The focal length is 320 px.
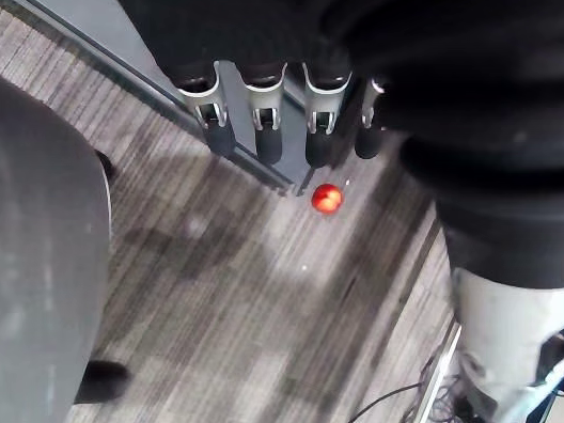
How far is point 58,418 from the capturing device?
0.14 metres

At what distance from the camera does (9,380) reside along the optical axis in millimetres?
109

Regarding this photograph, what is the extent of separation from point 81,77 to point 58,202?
470 mm

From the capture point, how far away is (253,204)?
62.6 centimetres

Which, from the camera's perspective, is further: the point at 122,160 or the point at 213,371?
the point at 213,371

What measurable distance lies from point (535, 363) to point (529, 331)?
0.02 meters

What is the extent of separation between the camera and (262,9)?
69 mm

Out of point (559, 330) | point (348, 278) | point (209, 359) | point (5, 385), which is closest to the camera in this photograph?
point (559, 330)

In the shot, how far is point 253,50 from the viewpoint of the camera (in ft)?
0.27

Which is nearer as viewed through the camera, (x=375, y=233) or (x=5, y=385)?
(x=5, y=385)

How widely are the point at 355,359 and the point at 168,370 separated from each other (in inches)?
15.85

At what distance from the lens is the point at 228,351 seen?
0.61 m

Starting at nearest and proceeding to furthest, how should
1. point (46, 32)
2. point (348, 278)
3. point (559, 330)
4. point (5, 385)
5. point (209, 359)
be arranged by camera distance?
point (559, 330), point (5, 385), point (46, 32), point (209, 359), point (348, 278)

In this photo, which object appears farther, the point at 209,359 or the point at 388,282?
the point at 388,282

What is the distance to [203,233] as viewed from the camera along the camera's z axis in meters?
0.59

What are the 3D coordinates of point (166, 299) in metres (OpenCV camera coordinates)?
(-0.201, 0.154, 0.572)

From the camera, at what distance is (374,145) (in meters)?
0.16

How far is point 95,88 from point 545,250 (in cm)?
59.2

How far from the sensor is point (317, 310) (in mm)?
679

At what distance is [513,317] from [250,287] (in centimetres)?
57.1

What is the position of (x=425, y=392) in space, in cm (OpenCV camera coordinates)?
(30.9, 38.9, 65.2)

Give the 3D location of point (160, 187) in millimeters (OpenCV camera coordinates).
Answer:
(-200, -39, 563)

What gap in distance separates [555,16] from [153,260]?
590 mm
